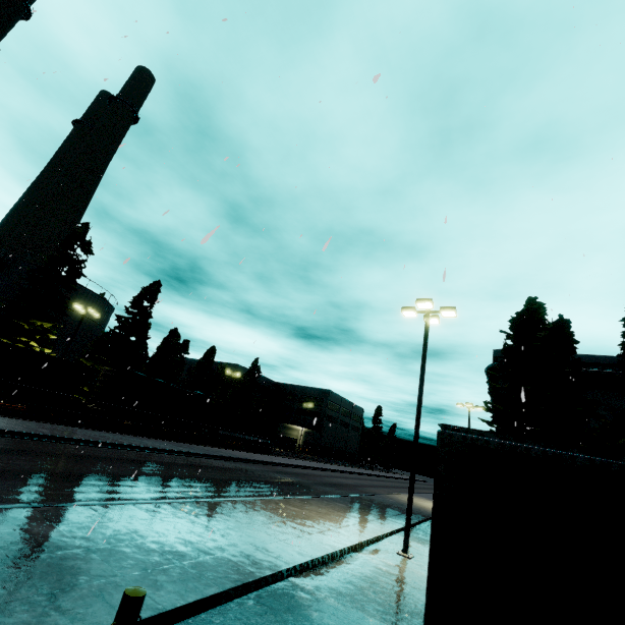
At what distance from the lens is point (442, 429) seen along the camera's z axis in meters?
4.76

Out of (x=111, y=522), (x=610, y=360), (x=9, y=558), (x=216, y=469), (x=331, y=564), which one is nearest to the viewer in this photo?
(x=9, y=558)

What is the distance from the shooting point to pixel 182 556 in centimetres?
702

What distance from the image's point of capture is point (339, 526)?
523 inches

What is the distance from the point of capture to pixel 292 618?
6.05 metres

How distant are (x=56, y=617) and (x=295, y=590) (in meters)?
4.69

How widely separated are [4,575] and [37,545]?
124 centimetres

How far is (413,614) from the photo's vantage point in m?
7.49

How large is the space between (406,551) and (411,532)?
542 cm

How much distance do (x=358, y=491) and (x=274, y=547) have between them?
24.1 m

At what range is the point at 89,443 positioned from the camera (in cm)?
1917

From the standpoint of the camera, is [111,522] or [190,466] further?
[190,466]

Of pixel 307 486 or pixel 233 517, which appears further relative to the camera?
pixel 307 486

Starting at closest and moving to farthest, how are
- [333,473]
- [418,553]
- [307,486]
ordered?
1. [418,553]
2. [307,486]
3. [333,473]

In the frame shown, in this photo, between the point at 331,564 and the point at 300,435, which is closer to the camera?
the point at 331,564

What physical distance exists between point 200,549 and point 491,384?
68.1 ft

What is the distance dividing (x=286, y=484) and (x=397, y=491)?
23.2m

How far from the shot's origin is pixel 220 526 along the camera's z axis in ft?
31.4

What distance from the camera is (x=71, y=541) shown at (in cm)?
644

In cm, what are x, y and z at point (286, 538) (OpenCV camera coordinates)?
(-81, 696, 1000)

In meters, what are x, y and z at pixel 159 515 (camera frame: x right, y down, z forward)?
(-4.36, 5.79, 9.21)

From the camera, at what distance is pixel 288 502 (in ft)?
51.3

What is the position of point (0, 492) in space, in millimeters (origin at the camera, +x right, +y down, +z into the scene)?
(-8487, 4908, 8743)
